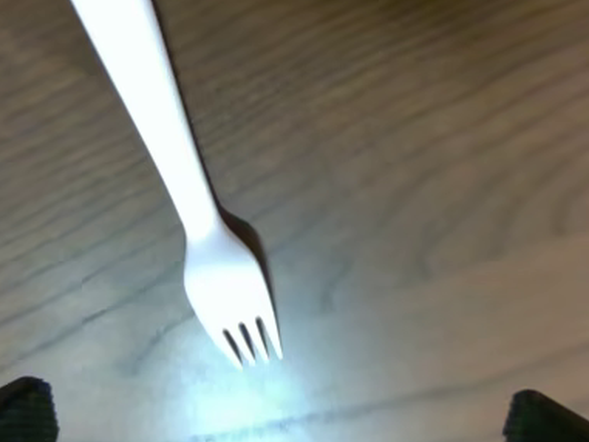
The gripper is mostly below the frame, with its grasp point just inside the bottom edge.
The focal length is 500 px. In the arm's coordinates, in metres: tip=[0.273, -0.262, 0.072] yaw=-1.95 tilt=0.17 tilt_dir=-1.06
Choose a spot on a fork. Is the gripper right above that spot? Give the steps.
Fork: pixel (226, 288)
Spot straight below the gripper: (251, 274)
Gap right in the picture: about -0.009 m
Gap up in the picture: about -0.005 m
Picture right, in the arm's axes = (cos(yaw), sin(yaw)) = (cos(-1.95), sin(-1.95)) = (-0.370, -0.929)
Picture up, in the arm's axes = (-sin(yaw), cos(yaw)) = (0.929, -0.370)
Move = gap right * picture right + gap up * picture up = -0.009 * (-0.370, -0.929) + (-0.005) * (0.929, -0.370) = (-0.001, 0.010) m
New position = tip + move = (0.273, -0.262) + (-0.001, 0.010) = (0.272, -0.252) m
Distance to move = sqrt((-0.001)^2 + 0.010^2) = 0.010 m
Lined up (within 0.02 m)? 0.010 < 0.02, so yes
